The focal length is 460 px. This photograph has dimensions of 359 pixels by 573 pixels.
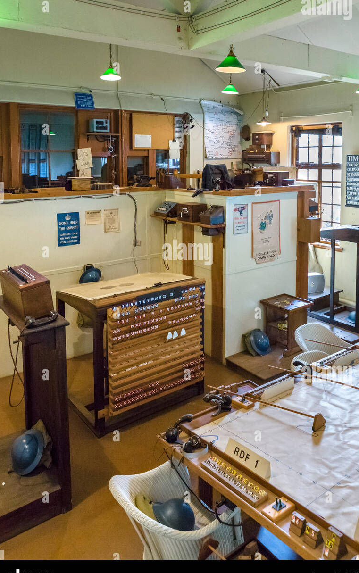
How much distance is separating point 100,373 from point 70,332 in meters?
1.62

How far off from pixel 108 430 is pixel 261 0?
380cm

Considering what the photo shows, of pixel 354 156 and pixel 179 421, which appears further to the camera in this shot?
pixel 354 156

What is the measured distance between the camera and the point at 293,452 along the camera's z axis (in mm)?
2254

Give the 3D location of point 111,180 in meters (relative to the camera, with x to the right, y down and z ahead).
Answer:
(-1.10, -1.72, 7.49)

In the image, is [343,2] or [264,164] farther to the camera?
[264,164]

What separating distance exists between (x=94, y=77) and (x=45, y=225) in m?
3.20

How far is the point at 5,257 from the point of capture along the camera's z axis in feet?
15.6

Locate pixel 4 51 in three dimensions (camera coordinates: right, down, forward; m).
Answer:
(-2.30, -3.10, 6.10)

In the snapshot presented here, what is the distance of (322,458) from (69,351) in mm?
3798

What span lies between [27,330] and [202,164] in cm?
628

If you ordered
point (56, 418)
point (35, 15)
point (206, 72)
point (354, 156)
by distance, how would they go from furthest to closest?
point (206, 72) > point (354, 156) > point (35, 15) > point (56, 418)

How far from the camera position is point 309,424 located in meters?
2.48

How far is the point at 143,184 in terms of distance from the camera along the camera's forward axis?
5805 millimetres

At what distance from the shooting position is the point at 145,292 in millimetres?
3995

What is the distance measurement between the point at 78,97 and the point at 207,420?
570 cm

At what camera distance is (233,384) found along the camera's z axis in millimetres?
2928

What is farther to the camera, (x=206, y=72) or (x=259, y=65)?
(x=206, y=72)

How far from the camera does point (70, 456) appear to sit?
3.53 m

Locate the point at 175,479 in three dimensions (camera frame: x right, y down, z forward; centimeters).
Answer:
(-2, 102, 250)

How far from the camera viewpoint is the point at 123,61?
7.17 metres

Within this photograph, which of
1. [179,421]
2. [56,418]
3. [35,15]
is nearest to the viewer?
[179,421]

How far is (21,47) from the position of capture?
6.23 m
